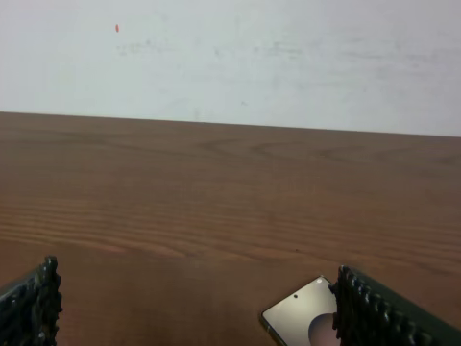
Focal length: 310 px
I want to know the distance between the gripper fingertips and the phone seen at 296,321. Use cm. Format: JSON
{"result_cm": 19.8}
